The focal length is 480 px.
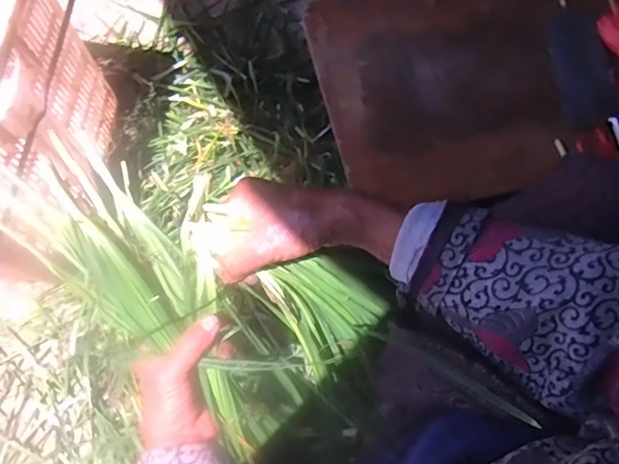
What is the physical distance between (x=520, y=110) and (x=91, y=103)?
2.381 feet

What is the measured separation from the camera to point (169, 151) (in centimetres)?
93.2

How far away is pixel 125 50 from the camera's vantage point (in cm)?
110.8

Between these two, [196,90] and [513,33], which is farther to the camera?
[196,90]

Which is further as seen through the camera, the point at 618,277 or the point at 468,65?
the point at 468,65

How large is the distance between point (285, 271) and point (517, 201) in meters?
0.259

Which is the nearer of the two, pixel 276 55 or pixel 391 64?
pixel 391 64

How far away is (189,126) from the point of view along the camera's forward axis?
96.5 cm

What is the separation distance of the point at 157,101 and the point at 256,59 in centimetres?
22.2

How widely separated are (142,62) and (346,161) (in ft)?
2.150

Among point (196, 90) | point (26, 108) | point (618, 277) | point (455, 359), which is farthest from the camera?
point (196, 90)

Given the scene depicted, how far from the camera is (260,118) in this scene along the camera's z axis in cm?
96.1

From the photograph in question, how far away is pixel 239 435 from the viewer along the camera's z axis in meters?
0.419

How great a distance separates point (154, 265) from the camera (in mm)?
415

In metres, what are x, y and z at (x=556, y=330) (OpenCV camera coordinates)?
(0.163, 0.065, 0.306)

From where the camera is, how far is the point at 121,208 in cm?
42.0

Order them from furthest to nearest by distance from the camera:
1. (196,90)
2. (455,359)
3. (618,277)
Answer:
1. (196,90)
2. (455,359)
3. (618,277)

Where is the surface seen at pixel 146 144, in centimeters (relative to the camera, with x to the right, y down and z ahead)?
(-30.7, -16.2, 95.9)

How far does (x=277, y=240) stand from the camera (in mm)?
367

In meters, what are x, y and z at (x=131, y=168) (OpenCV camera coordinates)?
(-0.329, -0.114, 0.934)

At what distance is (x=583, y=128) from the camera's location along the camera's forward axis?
25.49 inches

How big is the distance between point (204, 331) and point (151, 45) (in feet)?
2.921

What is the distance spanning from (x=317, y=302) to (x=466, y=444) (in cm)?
16.9
